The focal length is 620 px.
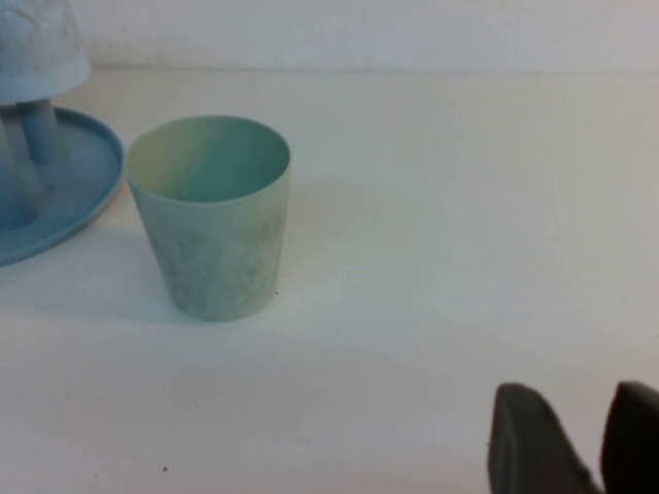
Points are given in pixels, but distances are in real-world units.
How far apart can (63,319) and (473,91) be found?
15.45 inches

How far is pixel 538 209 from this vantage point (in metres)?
0.414

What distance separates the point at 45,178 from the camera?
0.422 metres

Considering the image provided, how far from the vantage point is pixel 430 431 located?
0.920 feet

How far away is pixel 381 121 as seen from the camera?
1.644 feet

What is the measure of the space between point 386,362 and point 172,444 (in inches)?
4.28

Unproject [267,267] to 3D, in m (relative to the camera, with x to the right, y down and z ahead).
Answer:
(-0.029, 0.002, 0.316)

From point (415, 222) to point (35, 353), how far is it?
232 millimetres

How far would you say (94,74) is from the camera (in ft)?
1.814

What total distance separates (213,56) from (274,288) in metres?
0.301

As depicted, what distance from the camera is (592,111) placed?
0.523m

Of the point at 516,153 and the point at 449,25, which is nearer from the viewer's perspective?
the point at 516,153

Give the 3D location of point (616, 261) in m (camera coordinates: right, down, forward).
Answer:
(0.175, -0.001, 0.375)

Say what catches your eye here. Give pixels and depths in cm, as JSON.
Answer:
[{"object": "cup", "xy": [213, 216], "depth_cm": 27.2}]

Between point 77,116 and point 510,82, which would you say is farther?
point 510,82

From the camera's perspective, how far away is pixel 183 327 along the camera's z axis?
0.325m

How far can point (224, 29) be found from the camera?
0.546 m

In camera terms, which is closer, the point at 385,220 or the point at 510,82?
the point at 385,220
